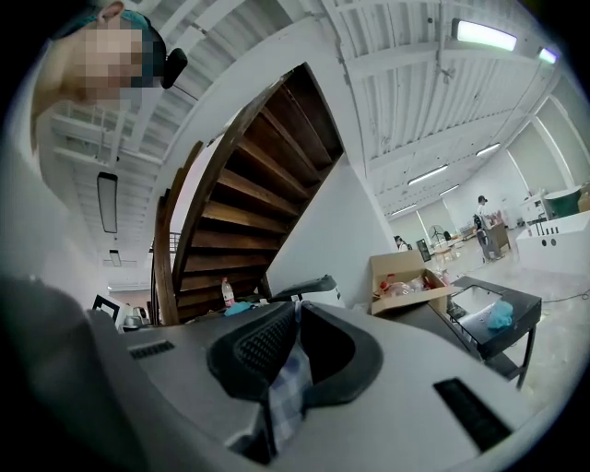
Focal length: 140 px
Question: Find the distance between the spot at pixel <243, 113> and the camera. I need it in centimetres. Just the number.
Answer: 70.8

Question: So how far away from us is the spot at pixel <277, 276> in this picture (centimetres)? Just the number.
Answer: 200.5

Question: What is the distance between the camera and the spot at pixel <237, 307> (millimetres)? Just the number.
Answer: 754

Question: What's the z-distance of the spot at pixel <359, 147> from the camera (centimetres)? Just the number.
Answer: 144.7

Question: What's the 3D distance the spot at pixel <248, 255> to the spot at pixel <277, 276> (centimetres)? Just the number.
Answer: 54.5

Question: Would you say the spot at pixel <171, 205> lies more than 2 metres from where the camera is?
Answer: no

